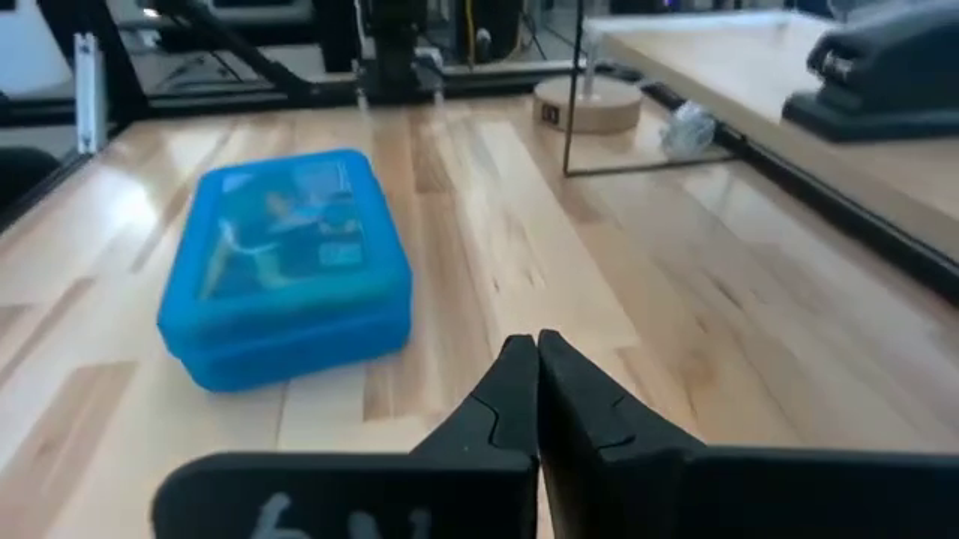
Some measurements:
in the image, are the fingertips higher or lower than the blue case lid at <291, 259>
lower
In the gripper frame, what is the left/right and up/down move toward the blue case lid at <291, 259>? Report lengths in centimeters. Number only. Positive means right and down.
(-12.9, 4.1)
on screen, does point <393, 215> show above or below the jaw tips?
above
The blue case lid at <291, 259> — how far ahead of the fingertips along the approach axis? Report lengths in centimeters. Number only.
18.5
